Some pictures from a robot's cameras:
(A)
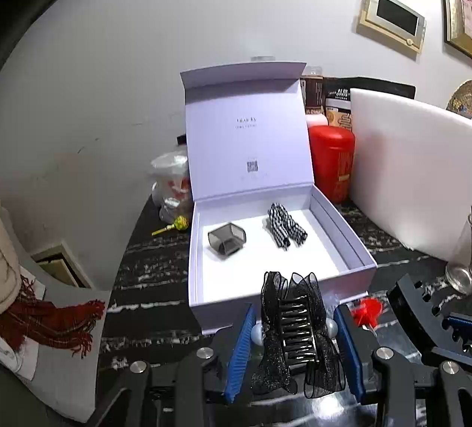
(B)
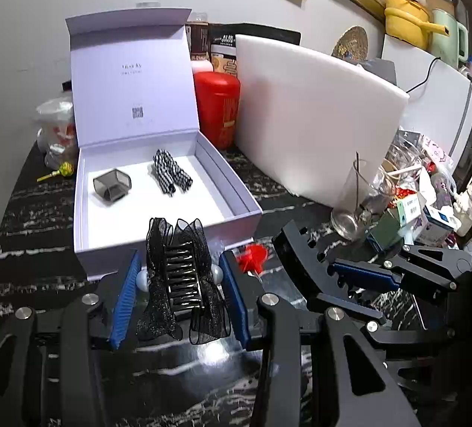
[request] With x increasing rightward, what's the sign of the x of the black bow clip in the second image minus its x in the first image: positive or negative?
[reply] negative
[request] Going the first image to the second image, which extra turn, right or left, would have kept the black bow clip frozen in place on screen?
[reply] left
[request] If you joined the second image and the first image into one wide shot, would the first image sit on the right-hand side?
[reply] no
